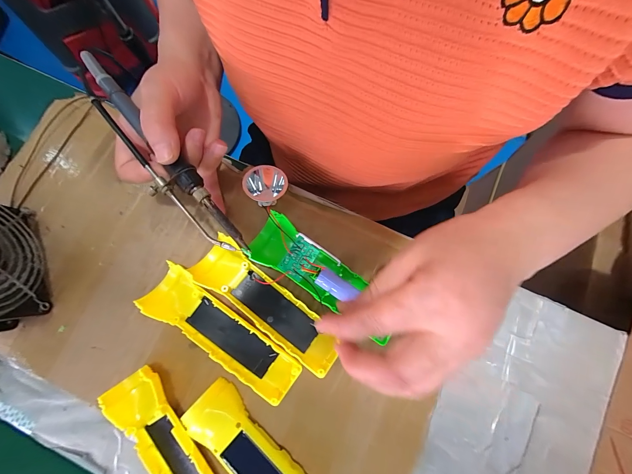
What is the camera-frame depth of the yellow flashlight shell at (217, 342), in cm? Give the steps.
Edge pixels: (156, 286), (293, 383)
Real span across the view: about 16.2 cm
Span in pixels = sqrt((293 - 156)^2 + (383 - 286)^2) = 168 px
Focal length: about 270 px
Depth = focal length * real span / span in pixels = 270 * 16.2 / 168 = 26.0 cm
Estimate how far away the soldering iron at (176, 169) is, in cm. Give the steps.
Edge pixels: (83, 62), (245, 243)
Real span across the view: about 20.2 cm
Span in pixels = sqrt((245 - 83)^2 + (243 - 62)^2) = 243 px
Depth = focal length * real span / span in pixels = 270 * 20.2 / 243 = 22.4 cm
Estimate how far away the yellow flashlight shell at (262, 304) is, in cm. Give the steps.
Edge pixels: (204, 256), (336, 359)
Real span across the view: about 16.4 cm
Span in pixels = sqrt((336 - 204)^2 + (359 - 256)^2) = 167 px
Depth = focal length * real span / span in pixels = 270 * 16.4 / 167 = 26.5 cm
